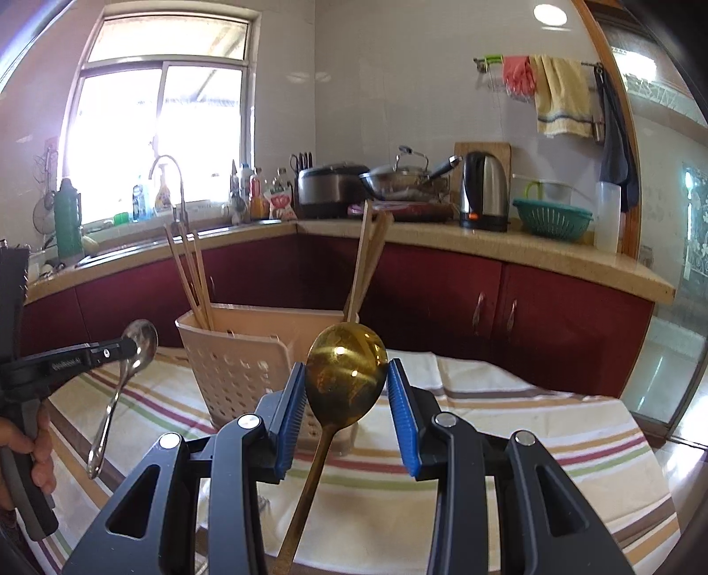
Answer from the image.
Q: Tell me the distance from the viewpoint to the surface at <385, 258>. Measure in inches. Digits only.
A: 27.9
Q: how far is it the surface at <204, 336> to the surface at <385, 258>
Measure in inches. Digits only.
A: 22.0
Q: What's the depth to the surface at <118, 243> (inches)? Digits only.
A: 35.1
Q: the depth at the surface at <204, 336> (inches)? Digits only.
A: 9.0
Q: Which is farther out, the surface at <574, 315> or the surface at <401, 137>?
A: surface at <401, 137>
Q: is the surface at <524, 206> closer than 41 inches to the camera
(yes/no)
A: Yes.
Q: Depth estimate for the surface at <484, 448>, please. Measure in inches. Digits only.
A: 2.6
